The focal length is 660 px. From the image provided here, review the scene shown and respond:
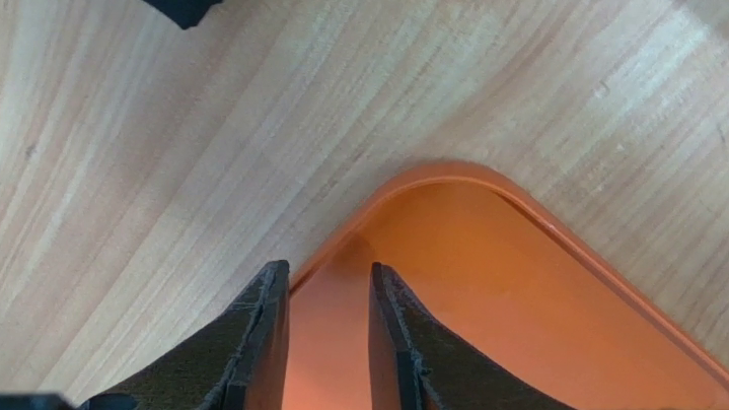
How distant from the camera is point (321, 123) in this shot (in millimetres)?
146

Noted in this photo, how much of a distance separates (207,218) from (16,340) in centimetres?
7.7

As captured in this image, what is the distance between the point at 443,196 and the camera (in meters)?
0.15

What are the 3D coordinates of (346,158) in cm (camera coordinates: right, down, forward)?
(-0.4, -1.0, 14.8)

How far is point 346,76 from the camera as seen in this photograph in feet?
0.46

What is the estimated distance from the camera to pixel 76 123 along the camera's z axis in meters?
0.16

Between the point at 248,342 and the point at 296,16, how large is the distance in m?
0.07

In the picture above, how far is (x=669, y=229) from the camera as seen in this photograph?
143 mm

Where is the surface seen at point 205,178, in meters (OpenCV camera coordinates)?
(-0.038, -0.006, 0.156)

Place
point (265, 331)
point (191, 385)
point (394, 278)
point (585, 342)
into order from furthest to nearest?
point (585, 342), point (394, 278), point (265, 331), point (191, 385)

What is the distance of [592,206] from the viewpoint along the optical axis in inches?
5.66

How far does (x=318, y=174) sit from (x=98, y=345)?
85 mm

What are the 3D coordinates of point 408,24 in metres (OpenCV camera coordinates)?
(0.009, -0.037, 0.135)

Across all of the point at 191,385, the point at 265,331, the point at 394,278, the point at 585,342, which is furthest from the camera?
the point at 585,342

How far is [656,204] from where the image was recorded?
14.1 cm

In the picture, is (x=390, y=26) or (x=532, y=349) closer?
(x=390, y=26)

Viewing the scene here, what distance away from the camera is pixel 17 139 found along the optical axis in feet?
0.53

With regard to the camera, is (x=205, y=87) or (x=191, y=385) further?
(x=205, y=87)

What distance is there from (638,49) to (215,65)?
0.287 ft

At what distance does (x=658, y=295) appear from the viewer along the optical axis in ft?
0.49

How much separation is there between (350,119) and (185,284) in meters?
0.06

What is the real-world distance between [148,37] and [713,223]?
0.421 feet
